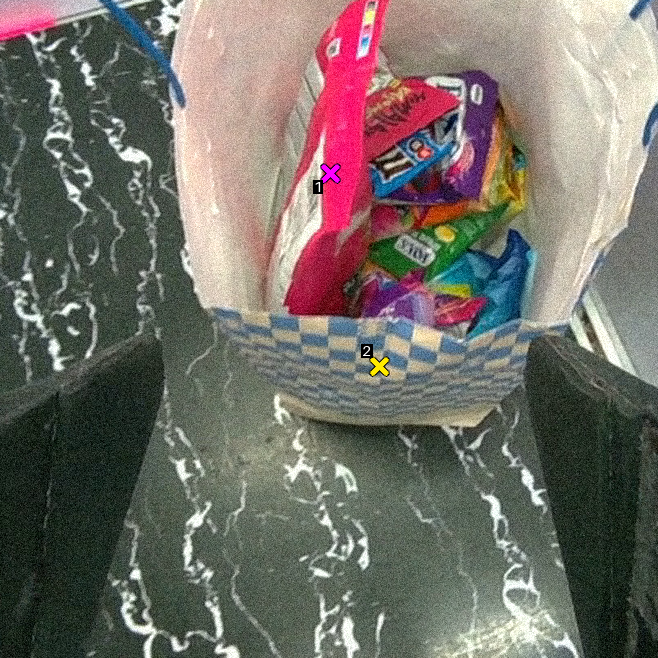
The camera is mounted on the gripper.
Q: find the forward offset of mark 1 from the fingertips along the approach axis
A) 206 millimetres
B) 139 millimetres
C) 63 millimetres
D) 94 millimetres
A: B
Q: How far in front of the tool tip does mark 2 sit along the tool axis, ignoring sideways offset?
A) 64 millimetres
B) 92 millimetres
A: A
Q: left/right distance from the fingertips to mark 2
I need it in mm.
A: 9 millimetres to the right.
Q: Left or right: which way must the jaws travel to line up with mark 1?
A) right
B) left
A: B
